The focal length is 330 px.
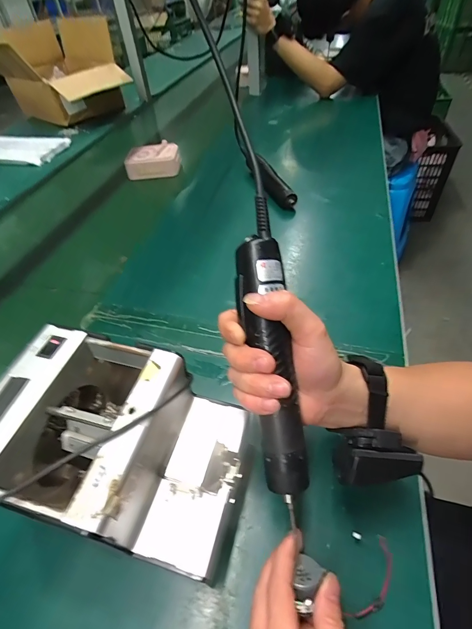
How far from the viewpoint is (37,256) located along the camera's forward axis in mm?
1085

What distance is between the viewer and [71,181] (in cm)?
100.4

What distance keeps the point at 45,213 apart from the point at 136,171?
39.8 cm

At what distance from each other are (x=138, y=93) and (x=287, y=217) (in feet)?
3.115

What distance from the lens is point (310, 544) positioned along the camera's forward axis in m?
0.299

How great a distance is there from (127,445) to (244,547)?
167mm

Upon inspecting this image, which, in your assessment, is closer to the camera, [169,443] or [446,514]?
[169,443]

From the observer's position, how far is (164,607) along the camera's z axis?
0.265 m

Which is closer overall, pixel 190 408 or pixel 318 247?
pixel 190 408

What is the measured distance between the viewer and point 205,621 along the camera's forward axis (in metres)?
0.260

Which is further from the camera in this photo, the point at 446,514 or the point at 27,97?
the point at 27,97

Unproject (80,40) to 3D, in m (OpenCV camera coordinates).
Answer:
(-0.554, -0.979, 1.171)

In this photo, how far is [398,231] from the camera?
1.333 m

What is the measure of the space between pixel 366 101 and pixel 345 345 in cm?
106.4

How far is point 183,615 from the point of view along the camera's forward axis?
0.861 feet

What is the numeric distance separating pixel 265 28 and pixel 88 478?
127.7cm

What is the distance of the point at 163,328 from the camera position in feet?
1.516

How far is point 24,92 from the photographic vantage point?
111.8cm

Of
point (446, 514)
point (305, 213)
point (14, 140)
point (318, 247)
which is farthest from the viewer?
point (14, 140)

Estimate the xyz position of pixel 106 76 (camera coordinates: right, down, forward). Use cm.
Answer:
(-45.8, -84.4, 116.0)

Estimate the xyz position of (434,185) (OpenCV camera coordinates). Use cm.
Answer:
(102.0, -66.0, 168.3)

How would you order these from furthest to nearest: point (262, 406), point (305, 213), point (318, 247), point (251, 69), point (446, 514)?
point (251, 69) > point (305, 213) > point (318, 247) > point (446, 514) > point (262, 406)

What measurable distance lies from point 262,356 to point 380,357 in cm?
24.2
